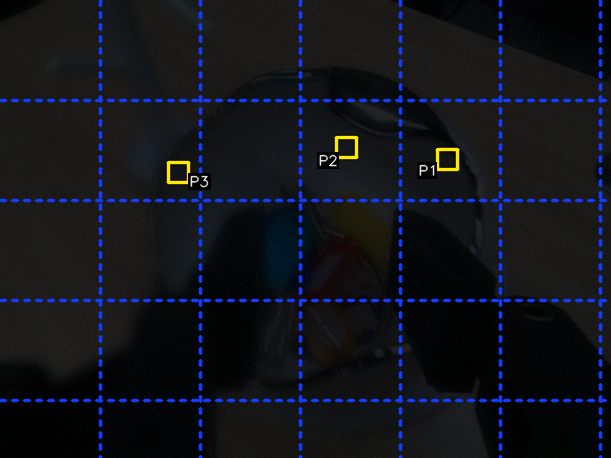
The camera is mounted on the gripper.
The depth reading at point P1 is 5.5 inches.
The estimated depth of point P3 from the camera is 7.0 inches.
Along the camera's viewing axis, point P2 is 8.1 inches out.
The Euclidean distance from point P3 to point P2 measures 3.2 inches.
